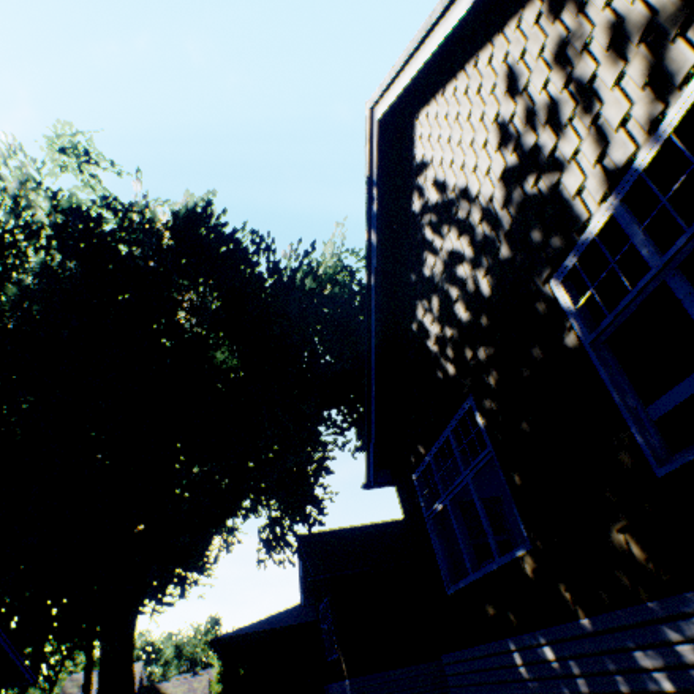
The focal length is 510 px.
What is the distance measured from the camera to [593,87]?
181 inches

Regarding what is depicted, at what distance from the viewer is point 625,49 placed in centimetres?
427

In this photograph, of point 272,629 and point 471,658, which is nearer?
point 471,658

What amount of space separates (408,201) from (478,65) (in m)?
2.47

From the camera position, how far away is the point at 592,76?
4.61 m

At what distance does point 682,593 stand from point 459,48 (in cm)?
632

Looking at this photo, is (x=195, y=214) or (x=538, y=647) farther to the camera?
(x=195, y=214)

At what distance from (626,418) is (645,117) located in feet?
7.57

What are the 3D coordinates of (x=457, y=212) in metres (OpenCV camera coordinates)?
(1.43, -1.73, 6.98)

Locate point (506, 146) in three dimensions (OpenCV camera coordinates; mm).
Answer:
(1700, -2139, 5835)

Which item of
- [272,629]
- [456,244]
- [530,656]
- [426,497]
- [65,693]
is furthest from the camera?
[65,693]

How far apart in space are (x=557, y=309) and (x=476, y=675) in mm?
5617

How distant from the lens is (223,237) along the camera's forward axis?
26.2m

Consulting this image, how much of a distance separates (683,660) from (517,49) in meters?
5.73

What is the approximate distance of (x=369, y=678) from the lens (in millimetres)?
16265

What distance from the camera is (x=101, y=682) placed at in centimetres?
2000

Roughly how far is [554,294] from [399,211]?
14.2ft

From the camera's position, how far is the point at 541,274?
5.37 metres

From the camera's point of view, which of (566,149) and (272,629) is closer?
(566,149)

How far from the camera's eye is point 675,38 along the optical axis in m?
3.85

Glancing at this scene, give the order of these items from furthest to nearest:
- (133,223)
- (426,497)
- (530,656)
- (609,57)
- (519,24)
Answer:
(133,223) → (426,497) → (530,656) → (519,24) → (609,57)

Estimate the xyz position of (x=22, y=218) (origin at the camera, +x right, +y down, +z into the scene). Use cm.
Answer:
(-1599, -622, 2441)

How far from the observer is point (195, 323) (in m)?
25.8
